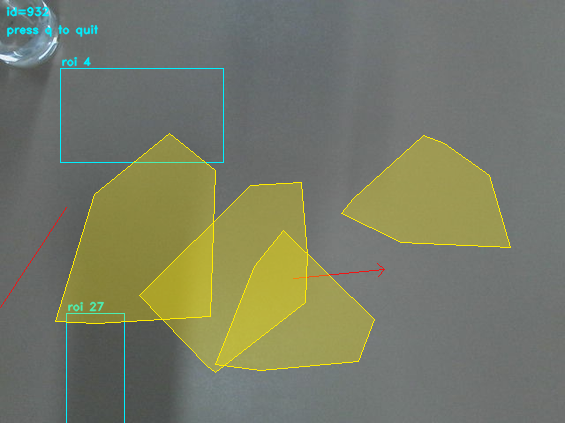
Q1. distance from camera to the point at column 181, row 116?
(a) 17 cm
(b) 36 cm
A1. b

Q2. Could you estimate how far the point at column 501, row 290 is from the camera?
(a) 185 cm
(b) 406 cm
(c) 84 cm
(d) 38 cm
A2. d

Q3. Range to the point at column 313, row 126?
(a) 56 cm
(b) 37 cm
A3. b

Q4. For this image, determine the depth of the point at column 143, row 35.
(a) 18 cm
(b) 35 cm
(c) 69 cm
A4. b

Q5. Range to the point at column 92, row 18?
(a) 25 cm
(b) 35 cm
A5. b

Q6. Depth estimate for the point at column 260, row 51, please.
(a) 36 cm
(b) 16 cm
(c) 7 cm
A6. a

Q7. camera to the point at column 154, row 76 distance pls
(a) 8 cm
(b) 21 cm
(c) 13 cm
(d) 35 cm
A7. d

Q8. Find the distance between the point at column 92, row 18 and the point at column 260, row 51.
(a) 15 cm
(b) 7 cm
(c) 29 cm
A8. a

